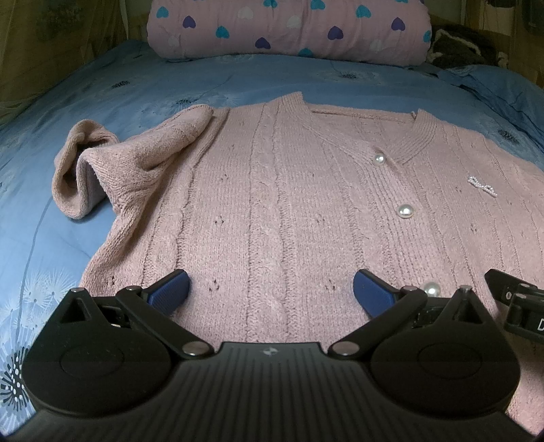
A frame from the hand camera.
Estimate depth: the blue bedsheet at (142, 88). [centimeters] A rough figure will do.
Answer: 48
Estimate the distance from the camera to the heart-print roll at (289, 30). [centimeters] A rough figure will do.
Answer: 55
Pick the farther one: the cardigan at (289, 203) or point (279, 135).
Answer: point (279, 135)
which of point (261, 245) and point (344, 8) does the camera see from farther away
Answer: point (344, 8)
